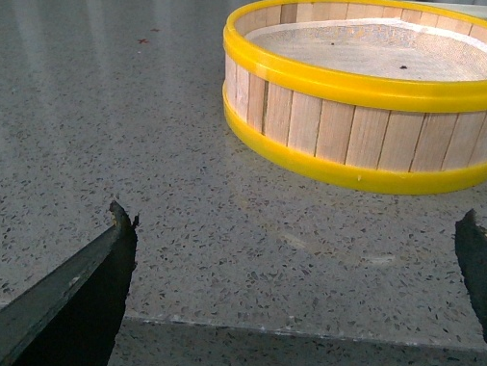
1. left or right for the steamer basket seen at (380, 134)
Right.
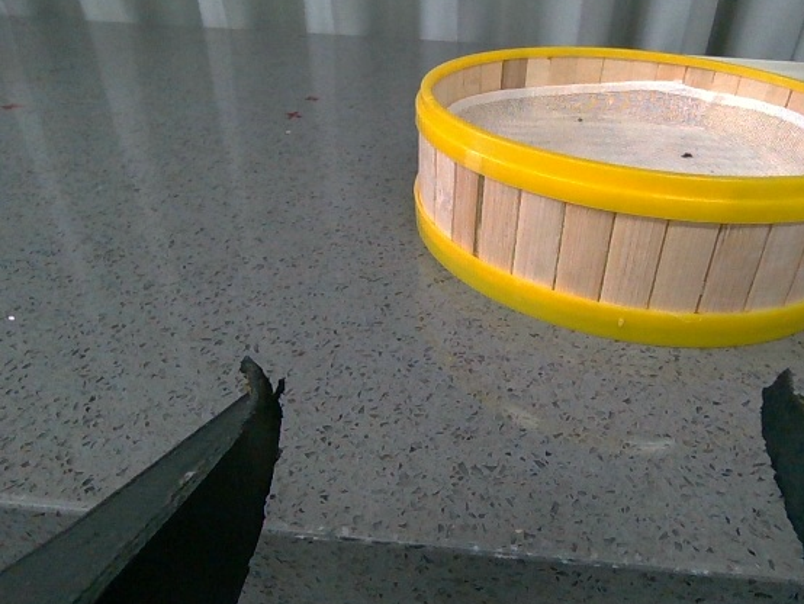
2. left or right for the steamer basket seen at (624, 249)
Right.
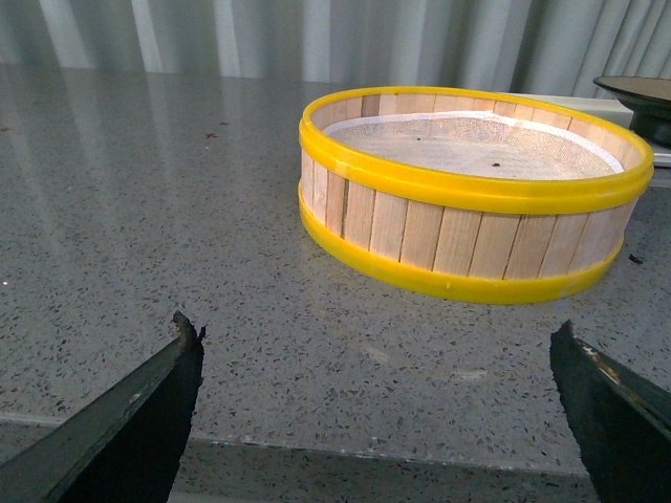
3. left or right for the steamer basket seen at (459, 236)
Right.
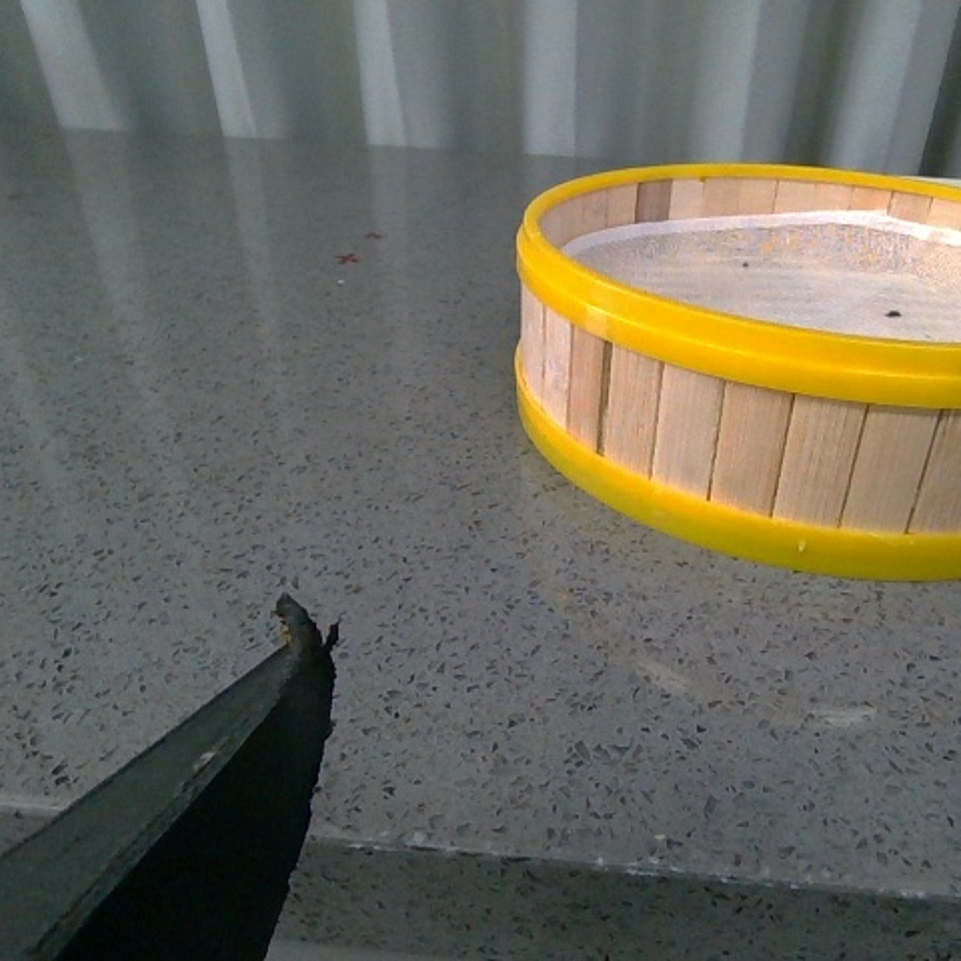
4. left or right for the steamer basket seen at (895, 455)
Right.
